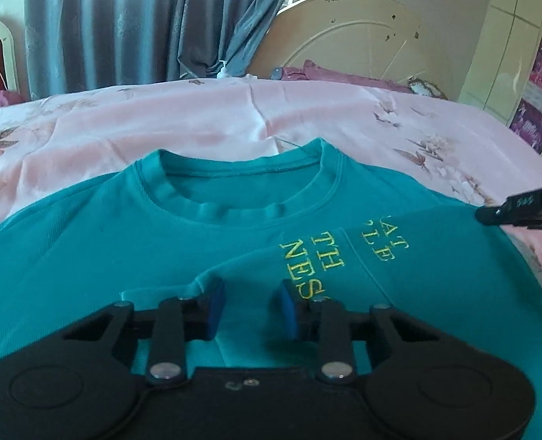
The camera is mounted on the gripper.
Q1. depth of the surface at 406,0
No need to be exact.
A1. 53 inches

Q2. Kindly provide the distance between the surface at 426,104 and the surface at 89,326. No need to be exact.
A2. 28 inches

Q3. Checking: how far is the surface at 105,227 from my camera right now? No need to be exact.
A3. 7 inches

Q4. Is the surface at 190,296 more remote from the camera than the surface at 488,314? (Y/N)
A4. N

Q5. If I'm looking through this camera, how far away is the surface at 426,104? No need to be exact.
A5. 22 inches

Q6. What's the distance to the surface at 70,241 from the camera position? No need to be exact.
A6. 6 inches

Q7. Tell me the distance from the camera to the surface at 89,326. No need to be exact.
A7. 3 inches

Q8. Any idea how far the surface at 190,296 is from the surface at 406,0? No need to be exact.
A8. 84 inches

